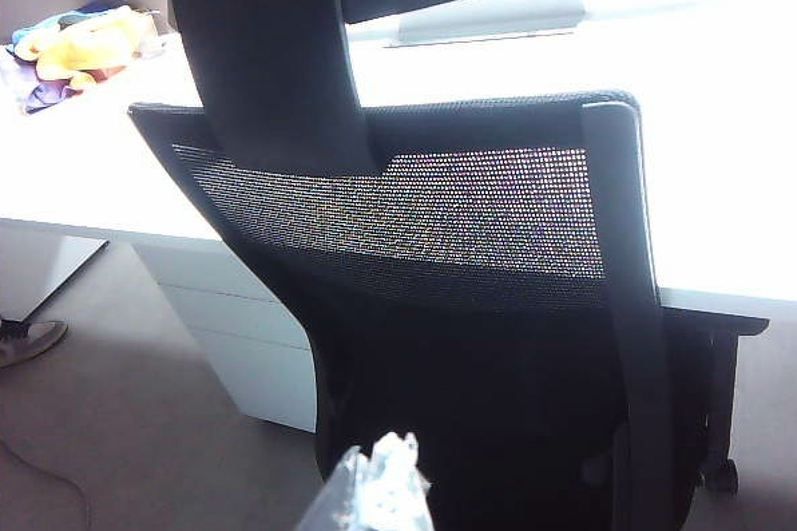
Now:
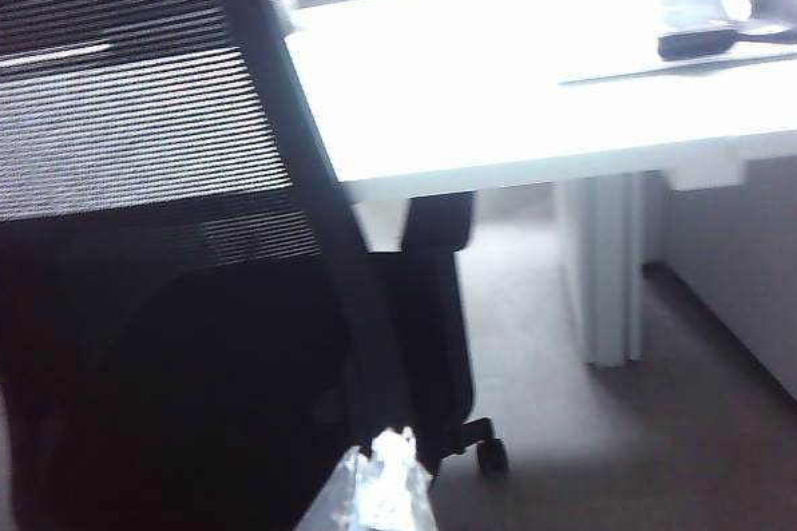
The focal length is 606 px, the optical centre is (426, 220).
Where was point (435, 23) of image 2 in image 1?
[748, 27]
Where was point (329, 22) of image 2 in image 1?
[618, 9]
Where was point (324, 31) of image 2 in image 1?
[612, 22]
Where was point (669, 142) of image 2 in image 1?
out of view
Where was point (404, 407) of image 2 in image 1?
[670, 481]
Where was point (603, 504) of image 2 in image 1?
out of view
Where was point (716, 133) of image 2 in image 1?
out of view
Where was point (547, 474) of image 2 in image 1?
[780, 507]
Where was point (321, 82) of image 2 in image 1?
hidden
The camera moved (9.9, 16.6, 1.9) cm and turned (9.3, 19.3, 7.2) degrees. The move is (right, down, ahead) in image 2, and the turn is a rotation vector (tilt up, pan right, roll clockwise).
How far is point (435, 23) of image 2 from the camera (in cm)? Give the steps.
Same point in image 1: (748, 27)
Lens distortion: small
With the camera's turn undone = (748, 27) rotated by (-9.3, -19.3, -7.2) degrees = (495, 124)
Disparity in y = 124 - 23 = 101 px
Pixels from centre = 124 - 220 = -96 px
Depth = (focal length · move down - pixels from centre · move ahead) / disparity = (606 · 16.6 - (-96) · 1.9) / 101 = (10059.6 - (-182.4)) / 101 = 10242 / 101 = 101.4 cm
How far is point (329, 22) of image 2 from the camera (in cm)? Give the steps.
Same point in image 1: (618, 9)
Lens distortion: small
With the camera's turn undone = (618, 9) rotated by (-9.3, -19.3, -7.2) degrees = (385, 113)
Disparity in y = 113 - 22 = 91 px
Pixels from centre = 113 - 220 = -107 px
Depth = (focal length · move down - pixels from centre · move ahead) / disparity = (606 · 16.6 - (-107) · 1.9) / 91 = (10059.6 - (-203.3)) / 91 = 10262.9 / 91 = 112.8 cm
